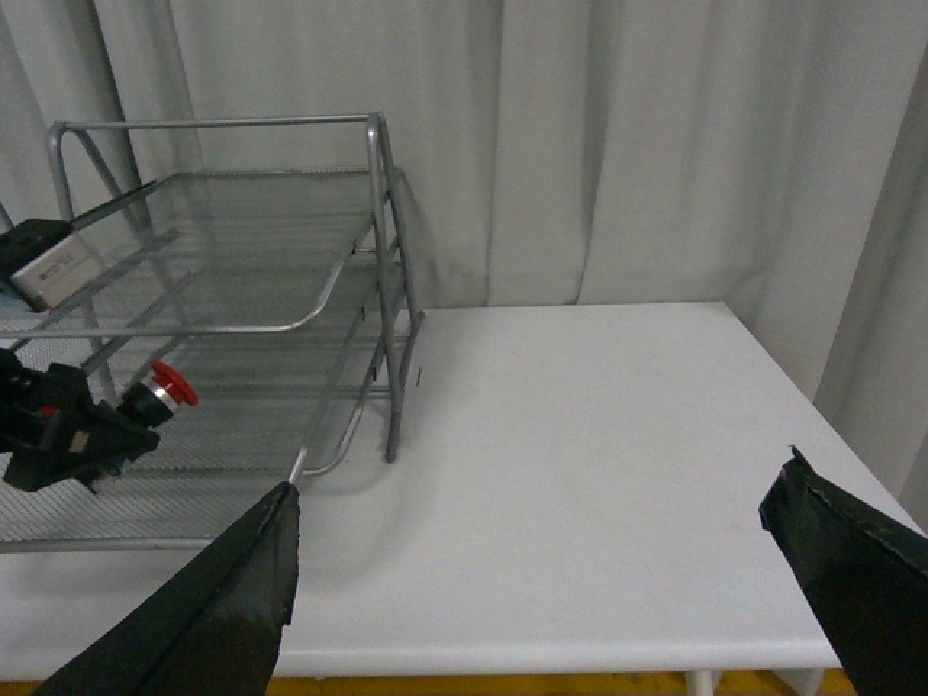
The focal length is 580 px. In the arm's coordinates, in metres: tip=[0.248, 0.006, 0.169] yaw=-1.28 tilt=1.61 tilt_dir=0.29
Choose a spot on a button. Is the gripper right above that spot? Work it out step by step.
Button: pixel (176, 383)
Where the gripper would land: below the image
Offset right in the image ≈ -0.196 m
Offset up in the image ≈ 0.235 m
Image right, in the arm's axes = (cos(yaw), sin(yaw)) = (cos(-1.28), sin(-1.28)) = (0.287, -0.958)
Image up, in the arm's axes = (-sin(yaw), cos(yaw)) = (0.958, 0.287)
Move = offset right · image right + offset up · image up = -0.196 · (0.287, -0.958) + 0.235 · (0.958, 0.287) = (0.169, 0.255) m
Goal = tip + move = (0.248, 0.006) + (0.169, 0.255) = (0.417, 0.261) m
Distance to move = √(0.169² + 0.255²) = 0.306 m
Lined up (within 0.02 m)? 0.306 ≥ 0.02, so no
